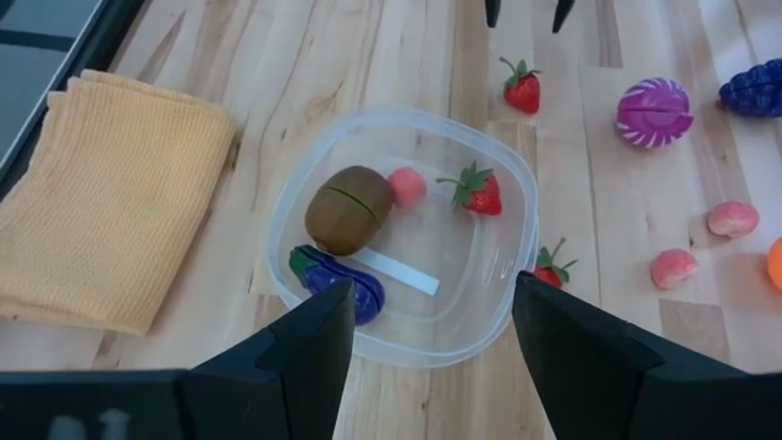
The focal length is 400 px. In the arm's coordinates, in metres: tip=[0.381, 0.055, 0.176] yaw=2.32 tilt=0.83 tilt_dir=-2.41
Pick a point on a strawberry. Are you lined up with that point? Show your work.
Strawberry: pixel (480, 193)
Spot straight below the gripper: (409, 365)
Gap right in the picture ≈ 0.055 m
Gap up in the picture ≈ 0.119 m
Picture right, in the arm's axes = (cos(yaw), sin(yaw)) = (cos(2.32), sin(2.32)) = (-0.681, 0.732)
Picture up, in the arm's axes = (-sin(yaw), cos(yaw)) = (-0.732, -0.681)
Move = gap right × picture right + gap up × picture up = 0.055 × (-0.681, 0.732) + 0.119 × (-0.732, -0.681) = (-0.125, -0.041) m
Goal = tip + move = (0.381, 0.055) + (-0.125, -0.041) = (0.256, 0.014) m
Length of the move = √((-0.125)² + (-0.041)²) = 0.132 m
Lined up (within 0.02 m)? 0.132 ≥ 0.02, so no
